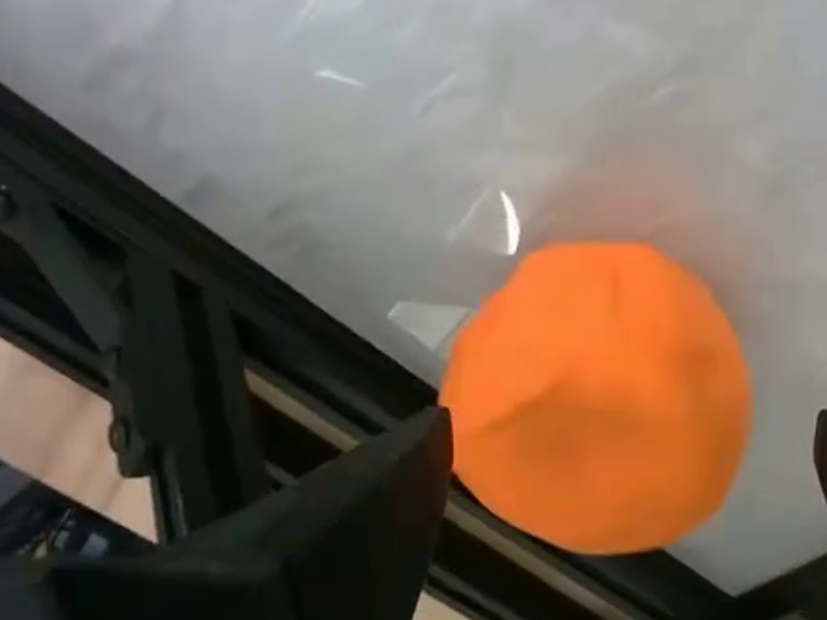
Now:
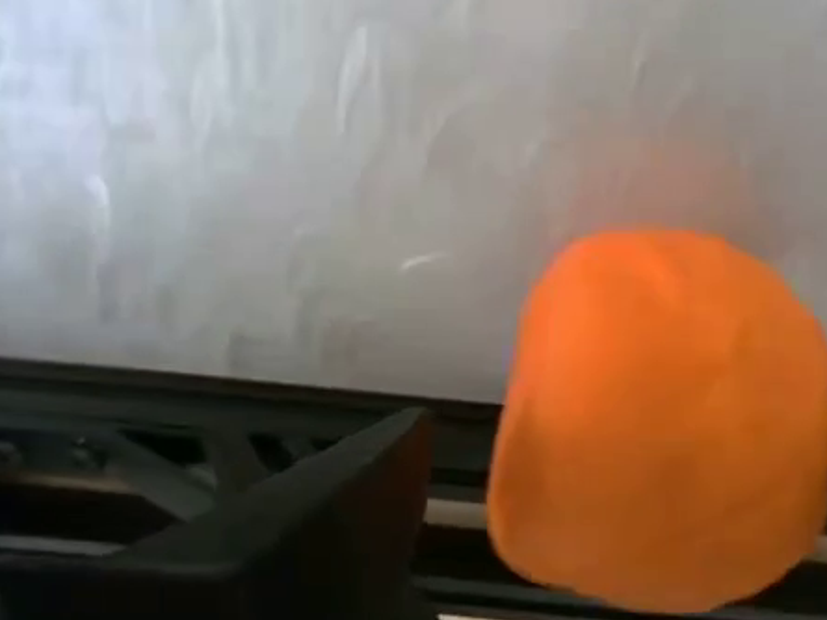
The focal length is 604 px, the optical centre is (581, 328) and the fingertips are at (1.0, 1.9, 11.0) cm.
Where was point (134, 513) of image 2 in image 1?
[10, 262]
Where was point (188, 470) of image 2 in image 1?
[94, 262]
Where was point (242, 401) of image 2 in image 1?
[183, 242]
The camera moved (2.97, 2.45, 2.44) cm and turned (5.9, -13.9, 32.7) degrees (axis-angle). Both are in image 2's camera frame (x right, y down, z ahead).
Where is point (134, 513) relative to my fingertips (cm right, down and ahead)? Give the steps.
In image 1: (10, 262)
Lens distortion: small
With the camera's turn undone = (10, 262) rotated by (-5.9, 13.9, -32.7) degrees = (287, 562)
Shift in x = 287 − 134 = 153 px
Pixels from centre = 287 − 581 = -294 px
Depth = (focal length × move right − pixels from centre × move ahead) ÷ shift = (604 × 2.97 − (-294) × 2.44) ÷ 153 = (1793.88 − (-717.36)) ÷ 153 = 2511.24 ÷ 153 = 16.4 cm
Right of the camera ≈ -12.3 cm
Down from the camera ≈ 5.1 cm
Offset = (right, down, depth) − fingertips = (-12.3, 5.1, 16.4) − (1.0, 1.9, 11.0) = (-13.3, 3.2, 5.4) cm
If I closed now, would that point be between the fingertips? no
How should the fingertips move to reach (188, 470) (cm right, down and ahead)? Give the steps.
In image 1: (94, 262)
Lens distortion: small
With the camera's turn undone = (94, 262) rotated by (-5.9, 13.9, -32.7) degrees = (339, 528)
Shift in x = 339 − 188 = 151 px
Pixels from centre = 339 − 581 = -242 px
Depth = (focal length × move right − pixels from centre × move ahead) ÷ shift = (604 × 2.97 − (-242) × 2.44) ÷ 151 = (1793.88 − (-590.48)) ÷ 151 = 2384.36 ÷ 151 = 15.8 cm
Right of the camera = (x − centre x) × depth ÷ focal length = (188 − 581) × 15.8 ÷ 604 = -10.3 cm
Down from the camera = (y − centre y) × depth ÷ focal length = (470 − 328) × 15.8 ÷ 604 = 3.7 cm
Offset = (right, down, depth) − fingertips = (-10.3, 3.7, 15.8) − (1.0, 1.9, 11.0) = (-11.3, 1.8, 4.8) cm
If I closed now, would that point be between the fingertips? no
